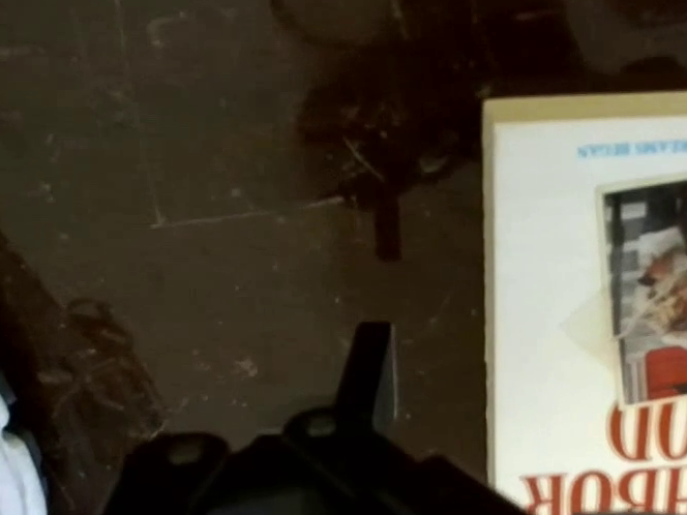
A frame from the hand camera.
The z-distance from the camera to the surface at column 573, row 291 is 0.16 metres.
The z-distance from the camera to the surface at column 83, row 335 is 0.20 metres.
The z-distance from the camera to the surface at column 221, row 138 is 0.18 metres.
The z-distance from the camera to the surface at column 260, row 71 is 0.17 metres.
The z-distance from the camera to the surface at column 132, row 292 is 0.20 metres.
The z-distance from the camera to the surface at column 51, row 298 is 0.20 metres.
